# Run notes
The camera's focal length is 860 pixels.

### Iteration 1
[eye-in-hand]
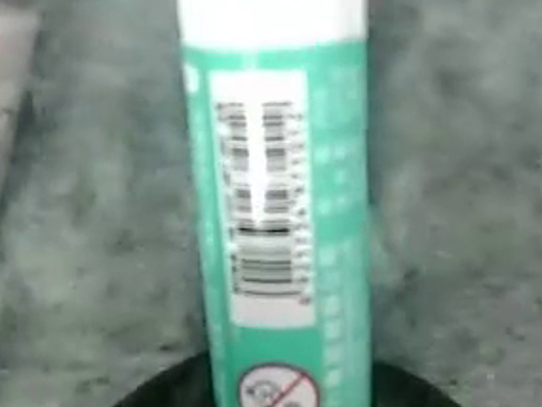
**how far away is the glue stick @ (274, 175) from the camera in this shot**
Around 3.6 in.

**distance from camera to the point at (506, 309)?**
Around 4.5 in.


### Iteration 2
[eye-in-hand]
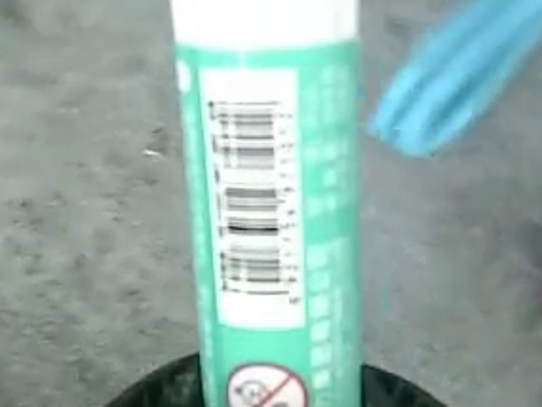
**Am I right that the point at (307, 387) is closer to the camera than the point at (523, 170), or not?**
Yes.

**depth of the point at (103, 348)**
I'd say 9.2 in.

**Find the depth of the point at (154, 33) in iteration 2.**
Maybe 8.6 in.

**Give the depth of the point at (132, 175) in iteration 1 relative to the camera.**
Maybe 4.4 in.

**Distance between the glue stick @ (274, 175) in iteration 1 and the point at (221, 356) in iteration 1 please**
Just about 1.0 in.

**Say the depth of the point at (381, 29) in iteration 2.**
Close to 8.6 in.

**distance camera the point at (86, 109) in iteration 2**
About 8.7 in from the camera.

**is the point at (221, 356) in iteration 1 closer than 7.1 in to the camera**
Yes.

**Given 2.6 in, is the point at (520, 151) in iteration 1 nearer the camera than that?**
No.

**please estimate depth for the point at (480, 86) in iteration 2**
Its depth is about 7.8 in.

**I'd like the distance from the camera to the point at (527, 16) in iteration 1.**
I'd say 4.1 in.

